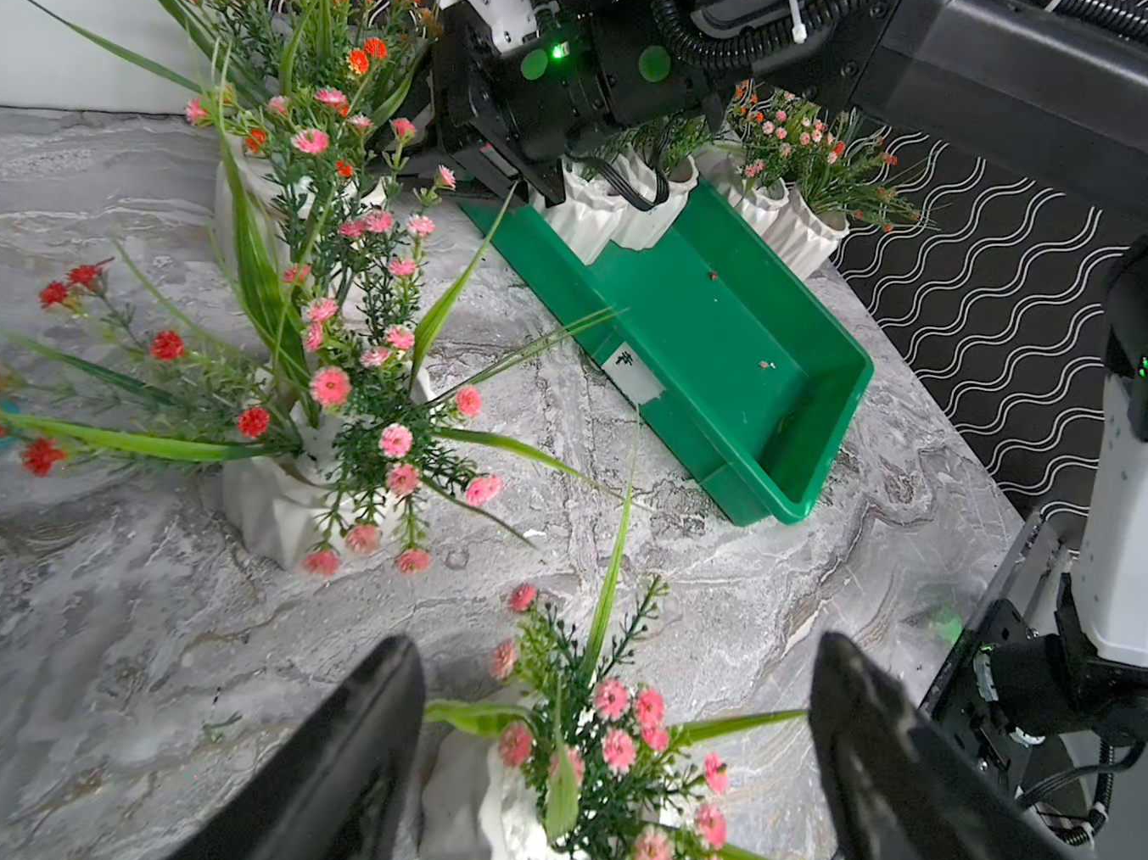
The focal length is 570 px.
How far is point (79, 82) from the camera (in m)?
0.337
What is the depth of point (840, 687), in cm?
8.6
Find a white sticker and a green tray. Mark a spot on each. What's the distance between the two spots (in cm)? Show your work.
White sticker: at (624, 367), depth: about 44.1 cm
Green tray: at (719, 315), depth: about 59.5 cm
Gap across the image: about 11.1 cm
Depth gap = 59.5 - 44.1 = 15.4 cm
Straight-line distance = sqrt(gap across the image^2 + depth gap^2) = sqrt(11.1^2 + 15.4^2) = 19.0 cm
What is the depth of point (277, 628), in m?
0.268
